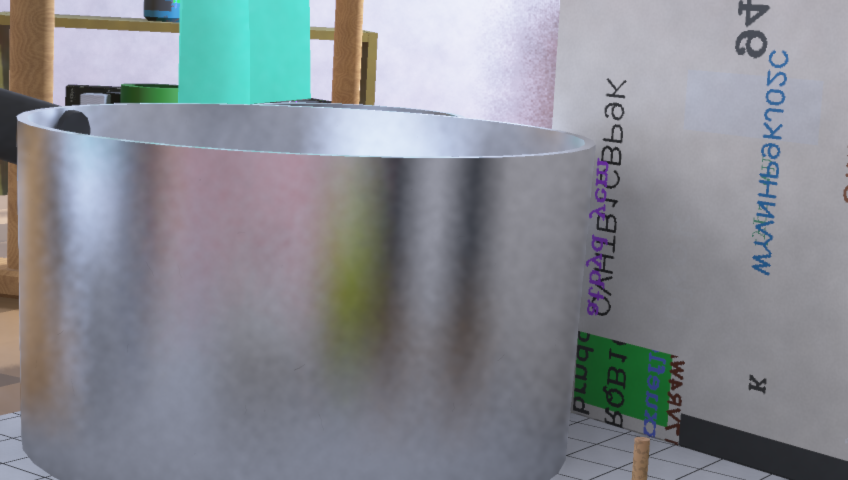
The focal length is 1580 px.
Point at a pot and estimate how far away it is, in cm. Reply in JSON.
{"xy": [294, 291], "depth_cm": 39.3}
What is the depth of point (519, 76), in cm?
331.9
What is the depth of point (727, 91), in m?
0.472
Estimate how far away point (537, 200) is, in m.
0.420
